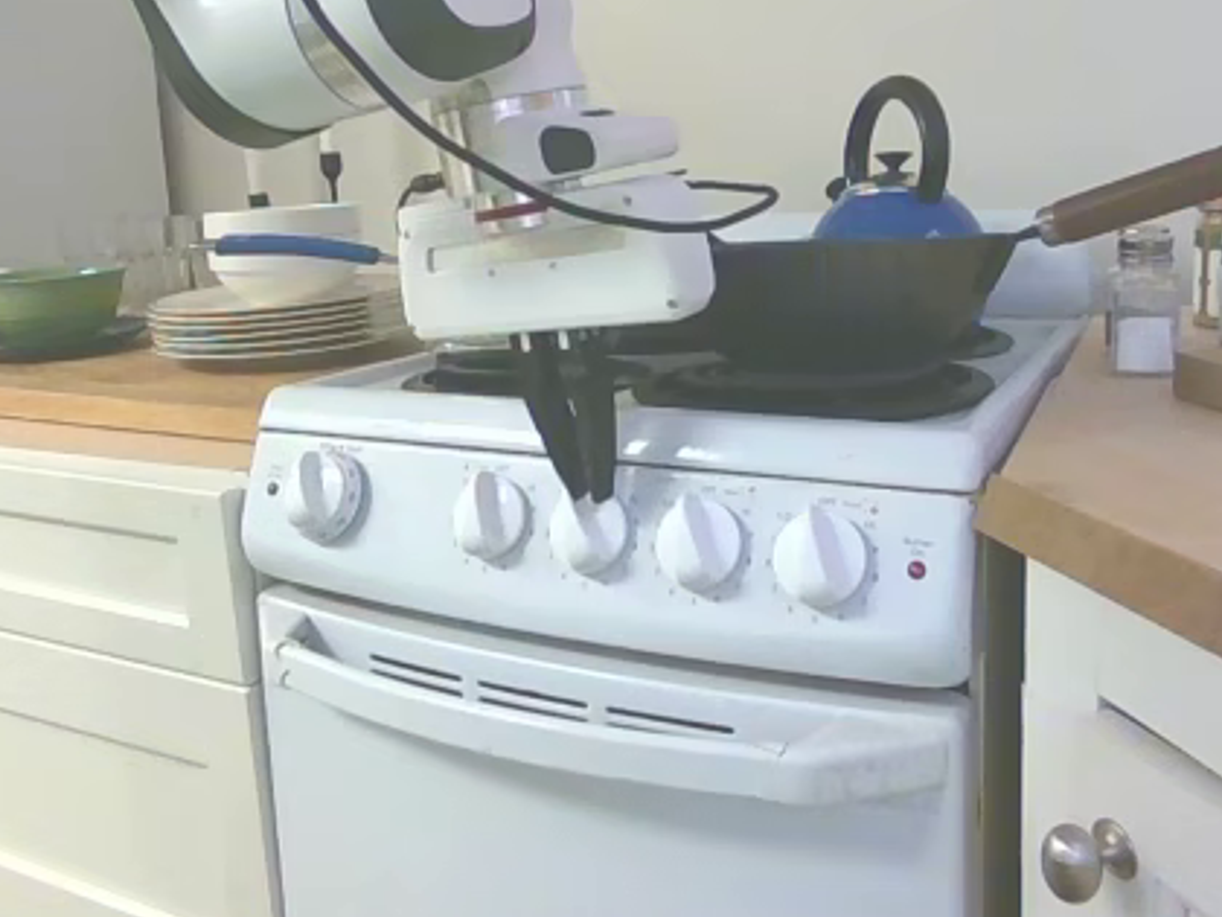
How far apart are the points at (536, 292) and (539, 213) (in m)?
0.044
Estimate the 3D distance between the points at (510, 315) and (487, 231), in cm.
4.8
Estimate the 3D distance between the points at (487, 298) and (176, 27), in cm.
21.1
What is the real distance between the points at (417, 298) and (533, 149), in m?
0.144
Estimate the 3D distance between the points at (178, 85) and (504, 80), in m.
0.158
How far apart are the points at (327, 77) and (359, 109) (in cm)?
2.7
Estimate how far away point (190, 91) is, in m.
0.558
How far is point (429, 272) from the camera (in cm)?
66.7
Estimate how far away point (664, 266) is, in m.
0.566
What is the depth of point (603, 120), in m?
0.588
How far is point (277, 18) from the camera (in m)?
0.519
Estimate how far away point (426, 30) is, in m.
0.503
